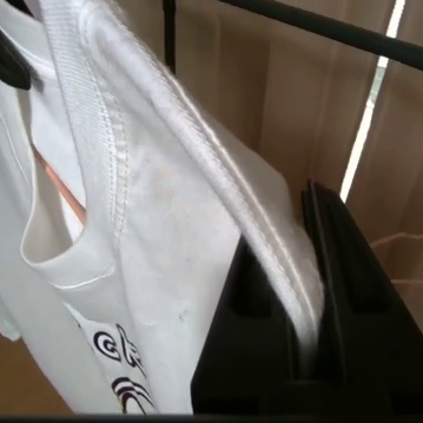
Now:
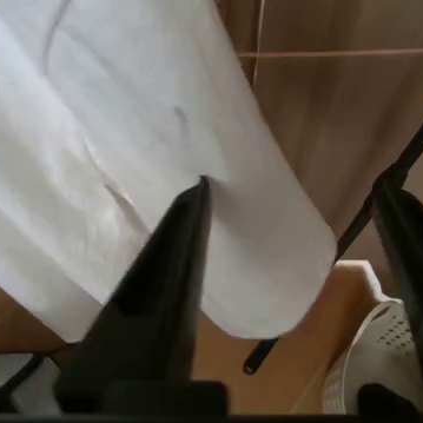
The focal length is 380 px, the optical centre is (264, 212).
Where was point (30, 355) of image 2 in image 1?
out of view
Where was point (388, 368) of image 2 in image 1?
out of view
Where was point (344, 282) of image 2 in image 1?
out of view
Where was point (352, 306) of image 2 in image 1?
out of view
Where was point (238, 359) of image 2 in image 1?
out of view
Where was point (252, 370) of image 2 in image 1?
out of view
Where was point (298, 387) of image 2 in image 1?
out of view
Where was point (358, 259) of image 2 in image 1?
out of view
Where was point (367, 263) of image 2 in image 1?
out of view
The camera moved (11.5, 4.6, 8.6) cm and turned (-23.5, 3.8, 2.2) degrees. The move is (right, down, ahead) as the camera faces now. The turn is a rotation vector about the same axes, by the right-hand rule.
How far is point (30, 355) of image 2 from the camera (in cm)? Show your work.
Match in image 1: out of view, so can't triangulate
Depth ≈ 83.8 cm
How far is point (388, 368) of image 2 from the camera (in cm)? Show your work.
Match in image 1: out of view, so can't triangulate
Depth ≈ 115.9 cm
